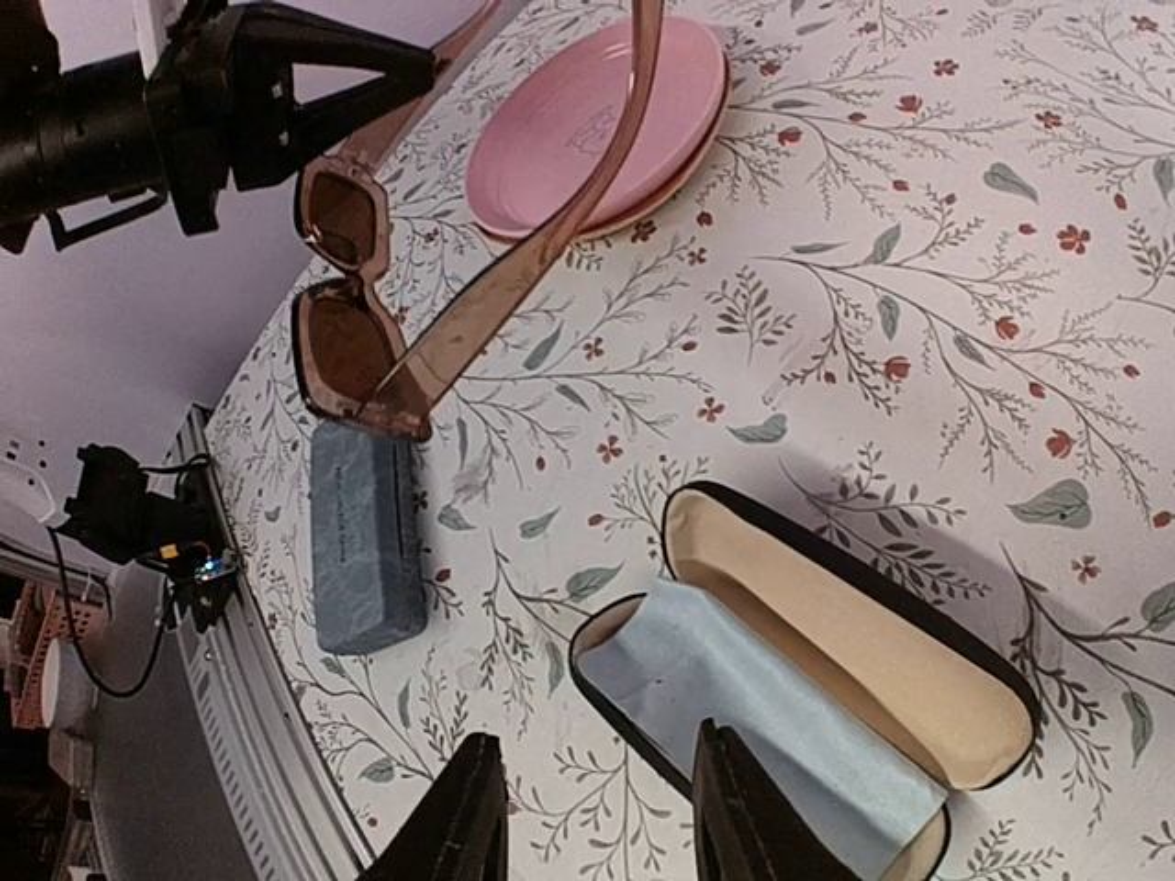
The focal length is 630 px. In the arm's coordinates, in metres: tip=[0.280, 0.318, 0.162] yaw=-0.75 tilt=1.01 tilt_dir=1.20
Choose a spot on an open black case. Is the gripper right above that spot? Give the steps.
Open black case: pixel (832, 691)
Spot straight below the gripper: (797, 727)
Offset right in the image: about 0.014 m
Offset up in the image: about 0.012 m
Image right, in the arm's axes = (cos(yaw), sin(yaw)) = (cos(-0.75), sin(-0.75)) = (0.732, -0.682)
Image up, in the arm's axes = (-sin(yaw), cos(yaw)) = (0.682, 0.732)
Move = offset right * image right + offset up * image up = 0.014 * (0.732, -0.682) + 0.012 * (0.682, 0.732) = (0.018, -0.001) m
Goal = tip + move = (0.280, 0.318) + (0.018, -0.001) = (0.298, 0.317) m
Distance to move = sqrt(0.018^2 + (-0.001)^2) = 0.018 m
Lined up (within 0.02 m)? 0.018 < 0.02, so yes
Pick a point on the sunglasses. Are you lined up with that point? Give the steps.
Sunglasses: pixel (351, 276)
Spot straight below the gripper: (797, 727)
Offset right in the image: about -0.094 m
Offset up in the image: about 0.146 m
Image right, in the arm's axes = (cos(yaw), sin(yaw)) = (cos(-0.75), sin(-0.75)) = (0.732, -0.682)
Image up, in the arm's axes = (-sin(yaw), cos(yaw)) = (0.682, 0.732)
Move = offset right * image right + offset up * image up = -0.094 * (0.732, -0.682) + 0.146 * (0.682, 0.732) = (0.031, 0.171) m
Goal = tip + move = (0.280, 0.318) + (0.031, 0.171) = (0.311, 0.489) m
Distance to move = sqrt(0.031^2 + 0.171^2) = 0.174 m
Lined up (within 0.02 m)? 0.174 >= 0.02, so no
